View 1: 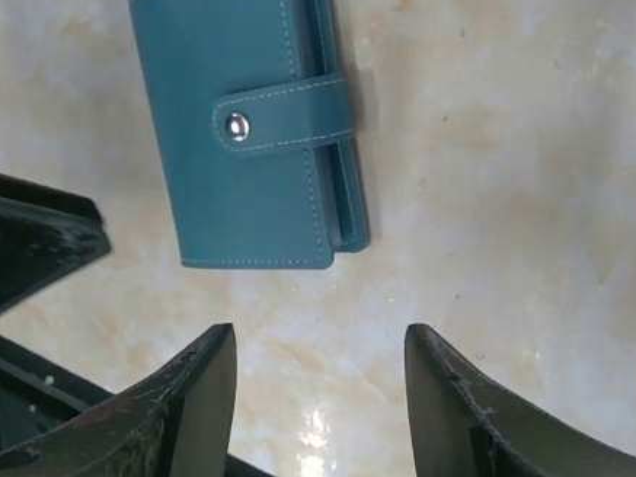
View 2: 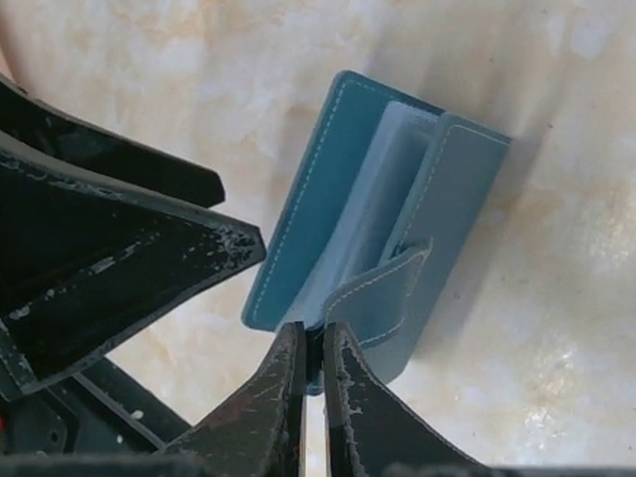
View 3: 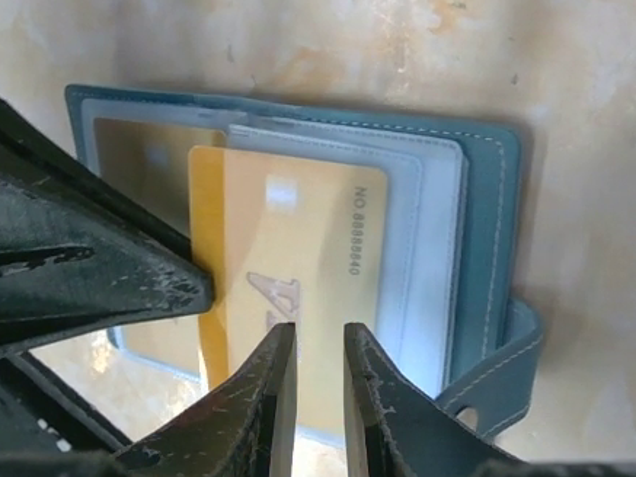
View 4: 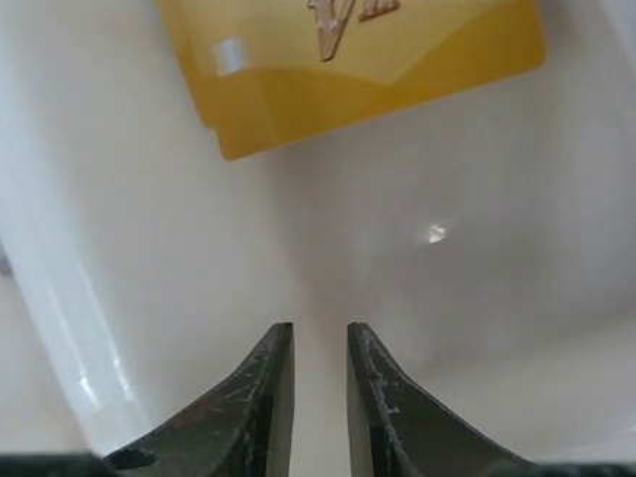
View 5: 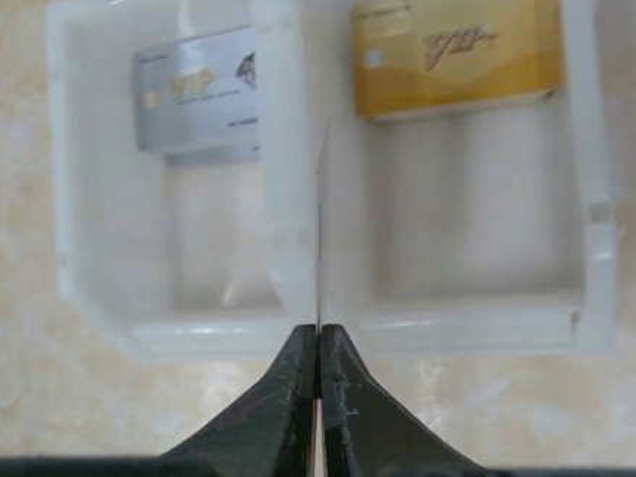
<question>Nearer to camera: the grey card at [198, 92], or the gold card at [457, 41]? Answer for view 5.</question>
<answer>gold card</answer>
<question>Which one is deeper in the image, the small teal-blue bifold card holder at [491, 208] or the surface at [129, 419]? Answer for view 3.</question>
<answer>surface at [129, 419]</answer>
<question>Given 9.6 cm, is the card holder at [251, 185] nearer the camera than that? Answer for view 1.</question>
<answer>no</answer>
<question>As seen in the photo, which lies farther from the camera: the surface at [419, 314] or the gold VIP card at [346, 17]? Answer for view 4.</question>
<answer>surface at [419, 314]</answer>
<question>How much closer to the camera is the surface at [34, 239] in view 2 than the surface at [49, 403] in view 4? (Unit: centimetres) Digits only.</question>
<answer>8</answer>
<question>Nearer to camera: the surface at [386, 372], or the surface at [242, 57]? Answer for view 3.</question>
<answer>surface at [386, 372]</answer>
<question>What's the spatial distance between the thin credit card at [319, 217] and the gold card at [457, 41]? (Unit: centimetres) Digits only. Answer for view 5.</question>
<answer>10</answer>
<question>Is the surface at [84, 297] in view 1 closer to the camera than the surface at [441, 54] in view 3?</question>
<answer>no</answer>
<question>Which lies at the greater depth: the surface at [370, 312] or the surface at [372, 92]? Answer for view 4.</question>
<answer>surface at [370, 312]</answer>
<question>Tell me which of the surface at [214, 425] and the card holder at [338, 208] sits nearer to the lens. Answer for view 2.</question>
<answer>surface at [214, 425]</answer>
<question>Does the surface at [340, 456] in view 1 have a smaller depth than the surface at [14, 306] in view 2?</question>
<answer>no</answer>
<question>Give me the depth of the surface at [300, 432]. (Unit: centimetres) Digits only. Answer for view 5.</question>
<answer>8</answer>
